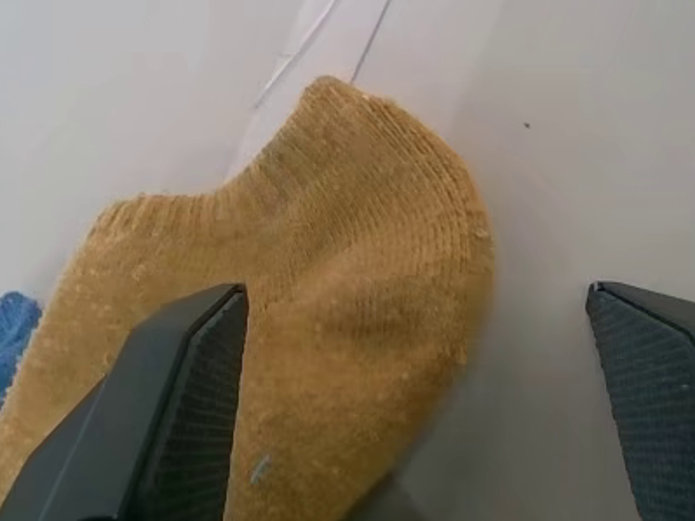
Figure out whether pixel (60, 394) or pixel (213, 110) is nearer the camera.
Pixel (60, 394)

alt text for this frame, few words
Mustard knit fabric near gripper fingers

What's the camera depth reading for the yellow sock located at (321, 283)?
Around 121 millimetres

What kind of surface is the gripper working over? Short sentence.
It's a plain, smooth, whitish surface.

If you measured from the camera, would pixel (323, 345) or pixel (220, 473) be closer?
Pixel (220, 473)

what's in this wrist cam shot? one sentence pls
A fuzzy mustard-yellow knit item that looks like a sock lies between two dark gripper fingers on a pale surface, with a bit of blue fabric at the left edge.

